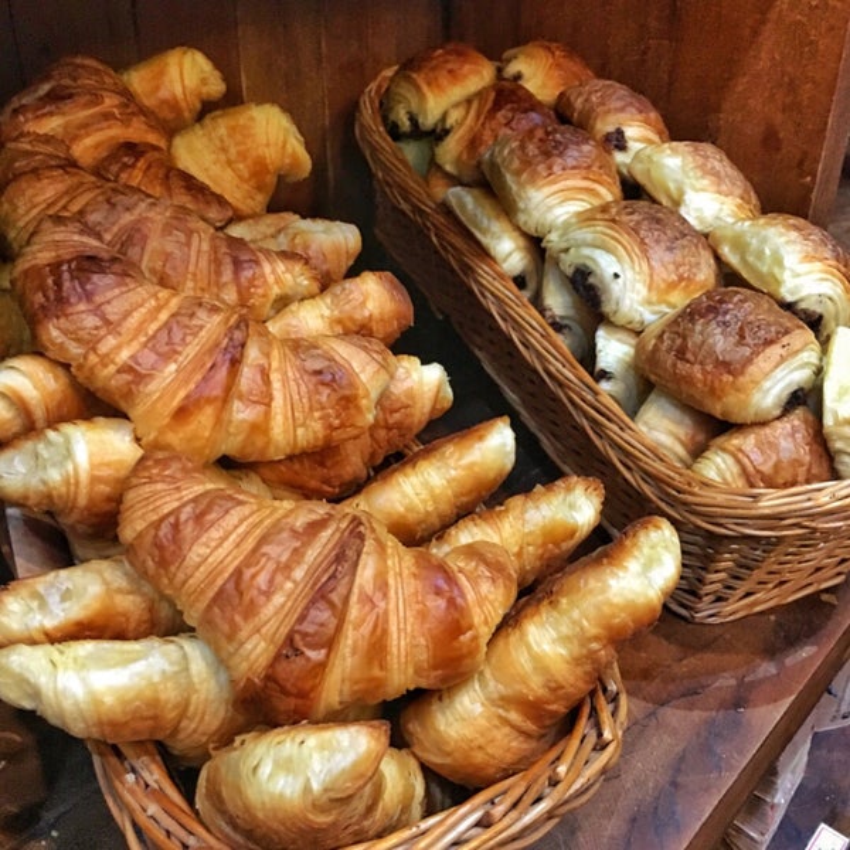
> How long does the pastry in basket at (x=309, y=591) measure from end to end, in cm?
Around 14.8cm
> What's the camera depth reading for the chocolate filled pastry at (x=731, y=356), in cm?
Around 69.8cm
